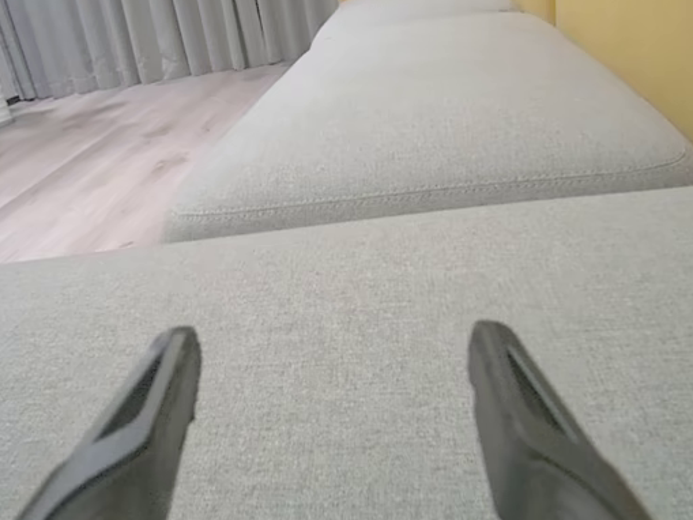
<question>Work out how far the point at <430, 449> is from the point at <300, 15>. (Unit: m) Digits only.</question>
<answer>3.709</answer>
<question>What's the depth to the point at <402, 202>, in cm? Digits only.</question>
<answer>63.9</answer>
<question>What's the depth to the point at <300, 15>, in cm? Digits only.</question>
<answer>367.3</answer>
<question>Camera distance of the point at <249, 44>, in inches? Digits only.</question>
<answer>147.7</answer>
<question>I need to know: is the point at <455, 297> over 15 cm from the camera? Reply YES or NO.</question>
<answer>YES</answer>
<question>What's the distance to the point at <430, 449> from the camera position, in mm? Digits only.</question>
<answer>244</answer>
